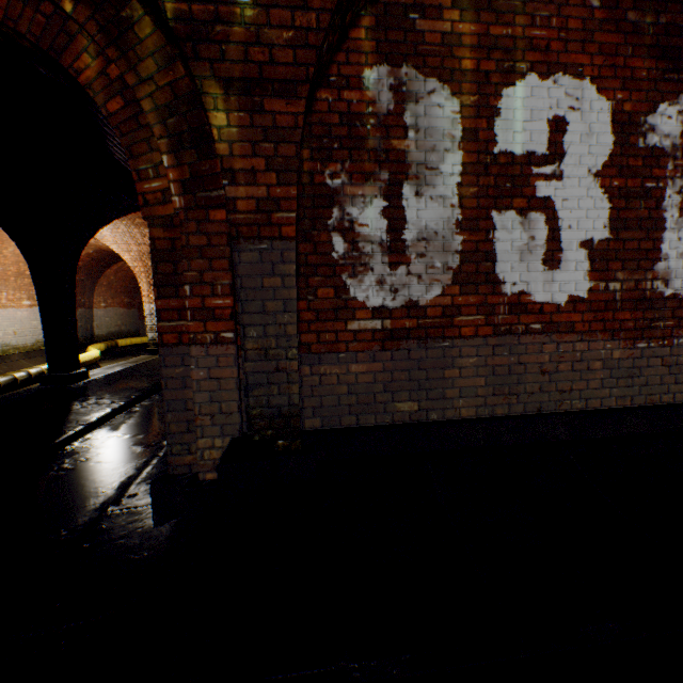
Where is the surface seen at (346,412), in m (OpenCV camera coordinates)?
(0.04, 0.62, 2.96)

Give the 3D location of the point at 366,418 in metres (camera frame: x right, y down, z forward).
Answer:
(0.22, 0.68, 2.99)

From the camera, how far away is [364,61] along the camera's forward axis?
107 inches

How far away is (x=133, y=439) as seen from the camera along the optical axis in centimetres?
535

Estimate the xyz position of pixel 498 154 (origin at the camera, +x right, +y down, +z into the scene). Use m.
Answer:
(1.34, -1.60, 2.92)

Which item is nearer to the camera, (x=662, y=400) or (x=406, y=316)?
(x=406, y=316)

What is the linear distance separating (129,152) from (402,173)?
214 centimetres

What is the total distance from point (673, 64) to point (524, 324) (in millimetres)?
2652

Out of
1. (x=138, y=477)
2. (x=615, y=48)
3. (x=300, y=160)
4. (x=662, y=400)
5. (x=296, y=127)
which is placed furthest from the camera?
(x=138, y=477)

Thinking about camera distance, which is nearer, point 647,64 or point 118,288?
point 647,64

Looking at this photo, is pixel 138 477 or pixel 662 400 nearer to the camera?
pixel 662 400

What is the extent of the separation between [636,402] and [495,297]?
181 cm

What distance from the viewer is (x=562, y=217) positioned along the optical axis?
9.97 feet

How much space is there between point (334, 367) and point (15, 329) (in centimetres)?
1477

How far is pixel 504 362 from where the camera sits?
3098 millimetres

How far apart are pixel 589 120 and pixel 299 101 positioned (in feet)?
8.37

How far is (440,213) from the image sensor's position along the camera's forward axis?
2.90 meters

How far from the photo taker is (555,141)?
2967mm

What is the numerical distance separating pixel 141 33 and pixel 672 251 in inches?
188

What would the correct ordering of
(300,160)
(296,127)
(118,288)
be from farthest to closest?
1. (118,288)
2. (300,160)
3. (296,127)

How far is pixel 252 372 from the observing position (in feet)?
8.69

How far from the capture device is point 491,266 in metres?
3.00

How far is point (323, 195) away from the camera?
2.77 meters
